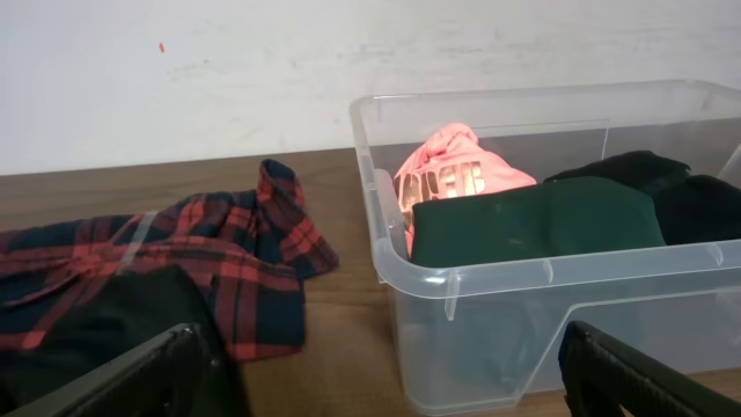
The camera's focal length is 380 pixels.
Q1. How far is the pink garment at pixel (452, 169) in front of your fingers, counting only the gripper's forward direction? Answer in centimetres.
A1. ~27.7 centimetres

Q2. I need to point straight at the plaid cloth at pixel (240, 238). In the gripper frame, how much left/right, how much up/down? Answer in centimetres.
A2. Left by 11.9 centimetres / down by 9.8 centimetres

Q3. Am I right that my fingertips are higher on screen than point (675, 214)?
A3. No

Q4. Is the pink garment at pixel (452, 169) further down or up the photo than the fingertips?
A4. Up

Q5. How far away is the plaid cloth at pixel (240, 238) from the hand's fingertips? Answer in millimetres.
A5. ~267 millimetres

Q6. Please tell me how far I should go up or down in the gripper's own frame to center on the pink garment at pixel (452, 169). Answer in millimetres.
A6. Down by 55 millimetres

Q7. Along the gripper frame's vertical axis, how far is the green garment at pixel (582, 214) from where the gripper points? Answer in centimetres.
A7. Down by 5.2 centimetres

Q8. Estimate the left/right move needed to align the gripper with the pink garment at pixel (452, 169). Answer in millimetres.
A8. Right by 77 millimetres

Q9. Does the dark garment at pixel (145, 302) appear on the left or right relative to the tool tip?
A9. Left

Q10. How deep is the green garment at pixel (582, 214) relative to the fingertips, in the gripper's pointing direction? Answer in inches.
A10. ~6.8 inches

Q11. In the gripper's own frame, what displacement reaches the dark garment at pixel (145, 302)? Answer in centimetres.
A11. Left by 15.3 centimetres / down by 9.5 centimetres / forward by 12.6 centimetres

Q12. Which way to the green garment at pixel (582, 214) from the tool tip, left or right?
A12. Right

